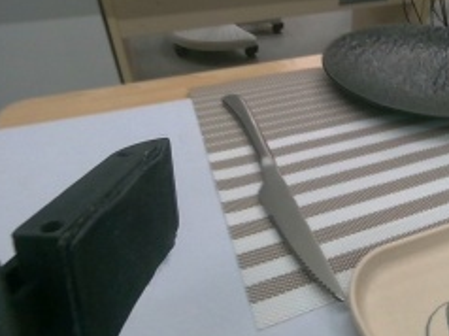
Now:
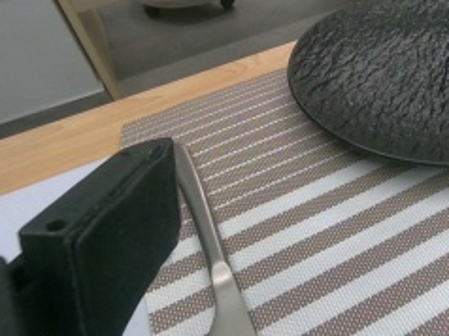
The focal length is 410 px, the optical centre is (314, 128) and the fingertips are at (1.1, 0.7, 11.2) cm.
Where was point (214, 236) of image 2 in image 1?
[263, 146]
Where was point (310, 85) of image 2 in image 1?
[339, 67]
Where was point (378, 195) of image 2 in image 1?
[385, 136]
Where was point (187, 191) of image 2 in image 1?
[243, 122]
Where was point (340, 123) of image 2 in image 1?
[362, 88]
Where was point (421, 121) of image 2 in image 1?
[421, 93]
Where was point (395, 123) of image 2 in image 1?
[402, 91]
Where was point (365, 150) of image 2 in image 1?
[379, 105]
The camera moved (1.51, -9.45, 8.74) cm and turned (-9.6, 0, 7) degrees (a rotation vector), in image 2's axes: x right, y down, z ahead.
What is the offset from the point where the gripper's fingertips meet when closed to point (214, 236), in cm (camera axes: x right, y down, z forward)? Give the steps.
Same point in image 1: (263, 146)
Lens distortion: small
With the camera's turn undone = (263, 146) rotated by (9.6, 0, -7) degrees = (261, 83)
Parallax in y = 83 − 236 = -153 px
Pixels from centre = 83 − 128 = -45 px
Depth = (focal length × move down − pixels from centre × move ahead) / parallax = (410 × (-9.45) − (-45) × 8.74) / (-153) = (-3874.5 − (-393.3)) / (-153) = -3481.2 / (-153) = 22.8 cm
Right of the camera = (x − centre x) × depth / focal length = (214 − 314) × 22.8 / 410 = -5.6 cm
Down from the camera = (y − centre y) × depth / focal length = (236 − 128) × 22.8 / 410 = 6.0 cm
From the fingertips = (right, down, depth) − fingertips = (-5.6, 6.0, 22.8) − (1.1, 0.7, 11.2) = (-6.7, 5.3, 11.6) cm
Between the fingers? no
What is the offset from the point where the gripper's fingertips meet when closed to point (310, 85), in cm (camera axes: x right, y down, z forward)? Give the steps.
Same point in image 1: (339, 67)
Lens distortion: small
With the camera's turn undone = (339, 67) rotated by (9.6, 0, -7) degrees = (328, -8)
Parallax in y = -8 − 85 = -93 px
Pixels from centre = -8 − 128 = -136 px
Depth = (focal length × move down − pixels from centre × move ahead) / parallax = (410 × (-9.45) − (-136) × 8.74) / (-93) = (-3874.5 − (-1188.64)) / (-93) = -2685.86 / (-93) = 28.9 cm
Right of the camera = (x − centre x) × depth / focal length = (310 − 314) × 28.9 / 410 = -0.3 cm
Down from the camera = (y − centre y) × depth / focal length = (85 − 128) × 28.9 / 410 = -3.0 cm
From the fingertips = (right, down, depth) − fingertips = (-0.3, -3.0, 28.9) − (1.1, 0.7, 11.2) = (-1.4, -3.7, 17.7) cm
Between the fingers? no
